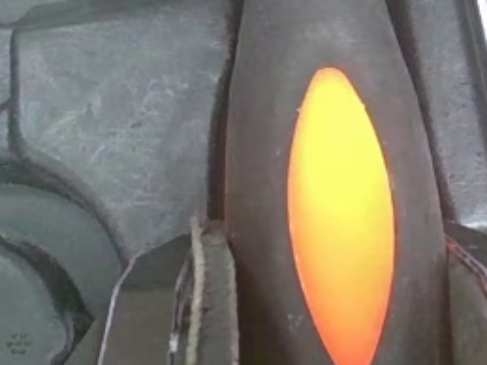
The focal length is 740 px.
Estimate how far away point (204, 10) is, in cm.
11.9
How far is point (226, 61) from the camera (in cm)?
11.7
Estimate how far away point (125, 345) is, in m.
0.066
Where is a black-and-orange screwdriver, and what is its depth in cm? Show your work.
Location: (331, 190)
Edges: (228, 126), (418, 111)
Span in pixels = √((418 - 228)² + (126 - 111)²) = 191 px
Actual span ≈ 2.2 cm
Depth = focal length · actual span / span in pixels = 740 · 2.2 / 191 = 8.5 cm
